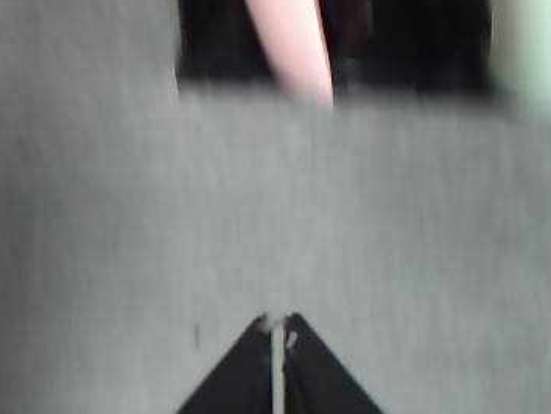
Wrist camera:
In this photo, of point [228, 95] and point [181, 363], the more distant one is point [228, 95].
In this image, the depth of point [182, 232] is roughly 355 millimetres.
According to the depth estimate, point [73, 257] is 331 millimetres from the camera.
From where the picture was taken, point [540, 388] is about 411 millimetres away.
